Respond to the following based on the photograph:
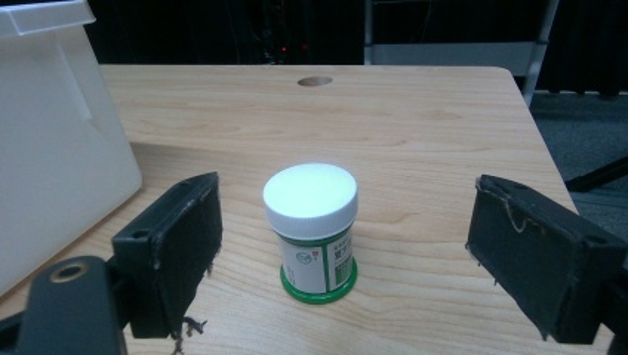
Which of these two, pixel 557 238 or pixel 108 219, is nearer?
pixel 557 238

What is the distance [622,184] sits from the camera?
3.761 feet

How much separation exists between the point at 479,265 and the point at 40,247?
239mm

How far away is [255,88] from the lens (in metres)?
0.445

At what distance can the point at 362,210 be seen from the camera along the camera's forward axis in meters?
0.208

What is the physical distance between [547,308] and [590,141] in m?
1.786

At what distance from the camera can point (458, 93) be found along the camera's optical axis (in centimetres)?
37.0

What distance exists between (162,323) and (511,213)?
0.272 feet

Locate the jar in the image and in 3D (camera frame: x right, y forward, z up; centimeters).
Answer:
[311,228], at (-0.1, 12.7, -2.0)

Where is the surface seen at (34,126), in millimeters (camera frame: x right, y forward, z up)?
(-147, 169, 27)

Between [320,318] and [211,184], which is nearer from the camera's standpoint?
[211,184]

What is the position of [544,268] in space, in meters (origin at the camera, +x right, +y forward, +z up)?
(0.050, 0.069, -0.020)

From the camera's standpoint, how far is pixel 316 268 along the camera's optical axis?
0.466 feet

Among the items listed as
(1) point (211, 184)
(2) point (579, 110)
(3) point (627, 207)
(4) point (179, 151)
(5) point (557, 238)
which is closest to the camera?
(5) point (557, 238)

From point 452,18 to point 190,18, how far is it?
132.2 centimetres

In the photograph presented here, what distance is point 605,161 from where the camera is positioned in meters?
1.263

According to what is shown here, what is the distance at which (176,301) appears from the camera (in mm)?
70

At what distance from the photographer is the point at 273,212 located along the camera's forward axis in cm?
13.1
